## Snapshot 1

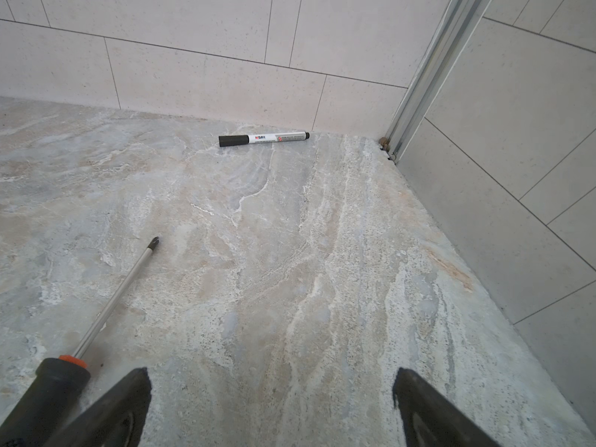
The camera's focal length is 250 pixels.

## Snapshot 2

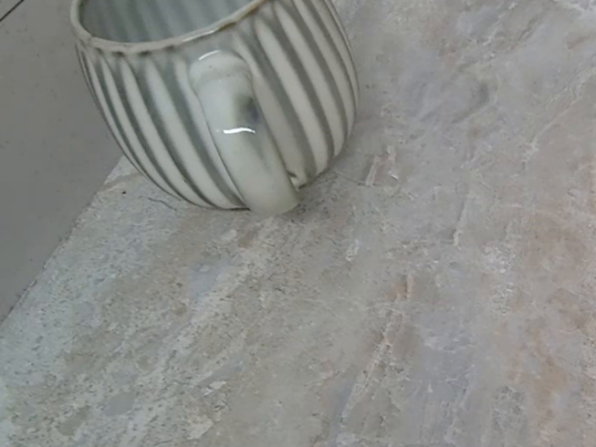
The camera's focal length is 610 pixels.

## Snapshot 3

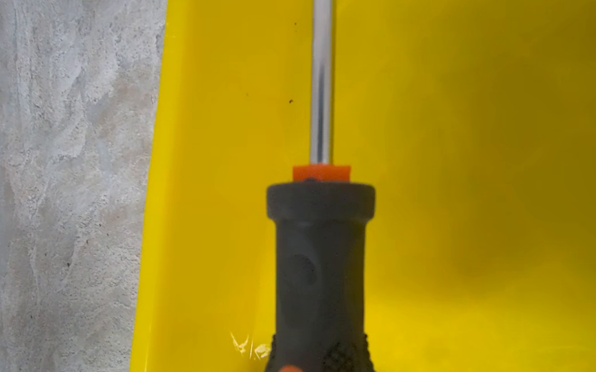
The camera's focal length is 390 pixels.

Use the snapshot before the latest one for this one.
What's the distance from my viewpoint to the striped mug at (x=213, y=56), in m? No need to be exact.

around 0.24 m

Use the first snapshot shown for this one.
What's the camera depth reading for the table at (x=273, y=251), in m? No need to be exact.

around 0.24 m

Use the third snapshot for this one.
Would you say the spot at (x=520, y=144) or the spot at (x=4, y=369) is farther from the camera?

the spot at (x=4, y=369)

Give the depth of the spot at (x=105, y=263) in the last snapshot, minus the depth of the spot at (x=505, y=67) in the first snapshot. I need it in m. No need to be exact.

-0.05 m

